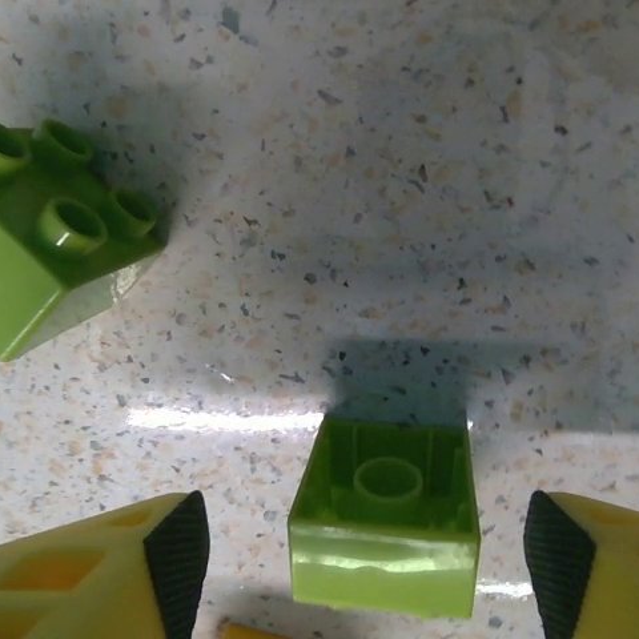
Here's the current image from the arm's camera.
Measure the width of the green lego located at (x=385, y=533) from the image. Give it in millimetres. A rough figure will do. 31 millimetres wide.
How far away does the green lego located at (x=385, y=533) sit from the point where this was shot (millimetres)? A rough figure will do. Close to 85 millimetres.
